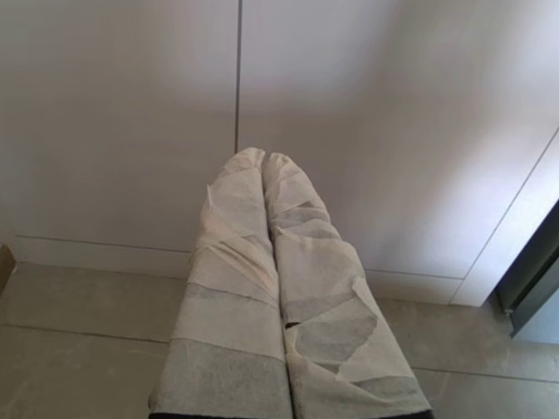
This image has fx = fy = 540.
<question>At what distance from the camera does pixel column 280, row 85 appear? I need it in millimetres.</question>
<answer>770</answer>
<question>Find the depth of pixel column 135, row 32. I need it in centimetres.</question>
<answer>70.5</answer>
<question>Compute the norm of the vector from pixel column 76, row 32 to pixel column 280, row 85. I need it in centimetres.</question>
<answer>28.6</answer>
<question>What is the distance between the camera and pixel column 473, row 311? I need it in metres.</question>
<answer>1.201</answer>
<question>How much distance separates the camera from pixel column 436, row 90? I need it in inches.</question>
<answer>30.6</answer>
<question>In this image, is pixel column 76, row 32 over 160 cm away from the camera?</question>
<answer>No.</answer>
